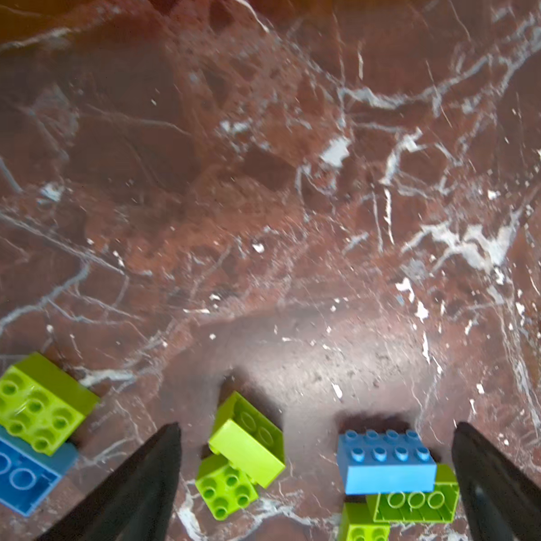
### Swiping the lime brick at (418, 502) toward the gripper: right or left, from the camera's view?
Left.

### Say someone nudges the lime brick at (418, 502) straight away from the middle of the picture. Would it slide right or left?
Right.

